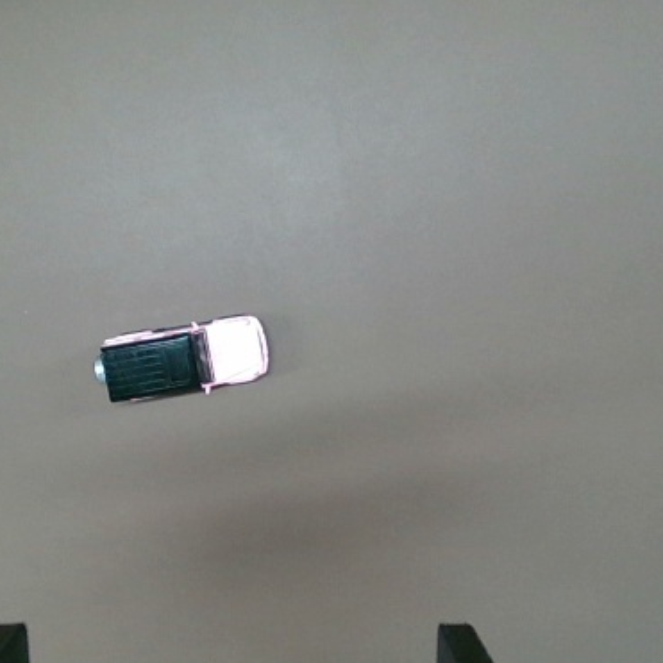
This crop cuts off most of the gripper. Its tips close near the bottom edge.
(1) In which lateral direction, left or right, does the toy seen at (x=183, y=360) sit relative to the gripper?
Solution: Left.
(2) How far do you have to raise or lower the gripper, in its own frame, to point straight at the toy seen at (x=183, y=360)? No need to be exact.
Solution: Up 0.04 meters.
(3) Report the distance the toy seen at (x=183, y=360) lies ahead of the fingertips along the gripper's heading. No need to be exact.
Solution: About 0.37 meters.
